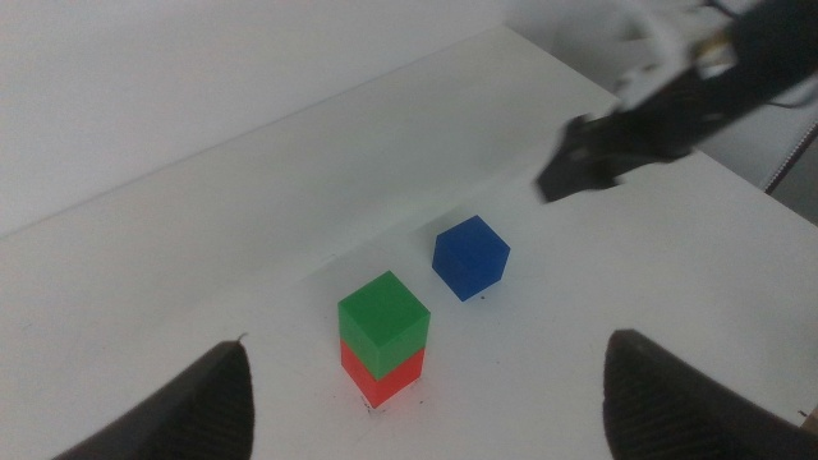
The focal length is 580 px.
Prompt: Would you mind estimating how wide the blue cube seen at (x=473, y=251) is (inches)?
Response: 2.6 inches

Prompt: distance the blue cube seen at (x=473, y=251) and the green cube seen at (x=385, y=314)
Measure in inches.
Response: 5.5 inches

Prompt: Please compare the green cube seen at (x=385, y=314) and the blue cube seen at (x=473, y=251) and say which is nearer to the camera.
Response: the green cube

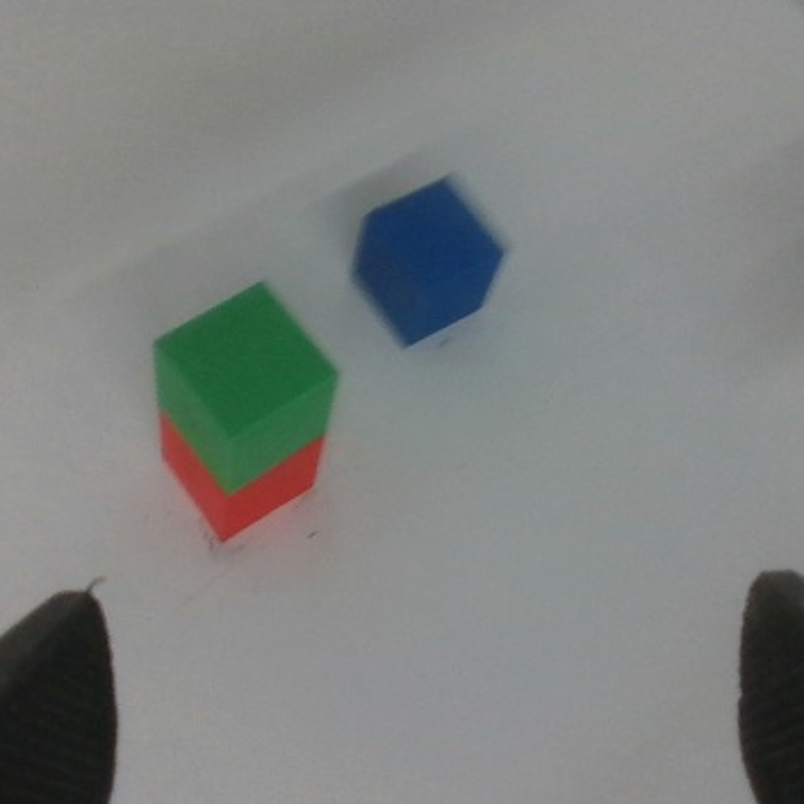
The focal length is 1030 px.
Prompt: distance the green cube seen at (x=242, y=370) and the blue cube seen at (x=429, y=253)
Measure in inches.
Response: 5.4 inches

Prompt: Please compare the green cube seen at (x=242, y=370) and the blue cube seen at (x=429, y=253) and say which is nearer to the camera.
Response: the green cube

